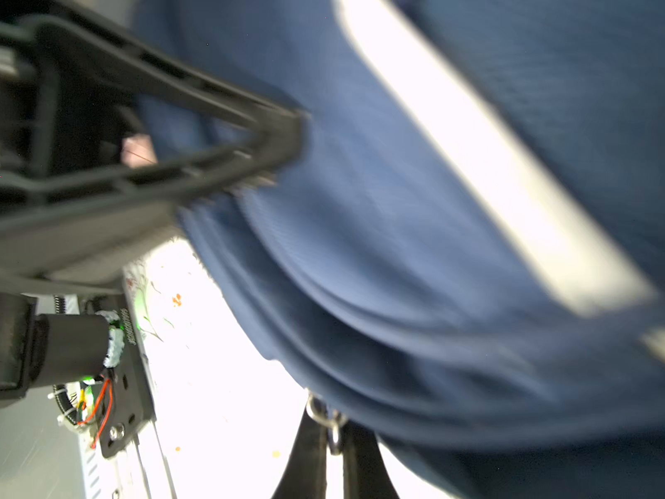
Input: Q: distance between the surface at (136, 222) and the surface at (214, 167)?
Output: 2.3 centimetres.
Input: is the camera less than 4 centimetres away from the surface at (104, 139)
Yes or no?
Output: No.
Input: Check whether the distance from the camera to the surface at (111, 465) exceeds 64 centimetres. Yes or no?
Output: No.
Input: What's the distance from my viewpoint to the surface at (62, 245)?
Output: 6.5 centimetres.
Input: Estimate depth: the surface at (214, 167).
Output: 7.2 centimetres.
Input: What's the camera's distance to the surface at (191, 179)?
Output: 7.0 centimetres.
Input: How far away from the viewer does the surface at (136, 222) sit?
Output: 7.1 centimetres.
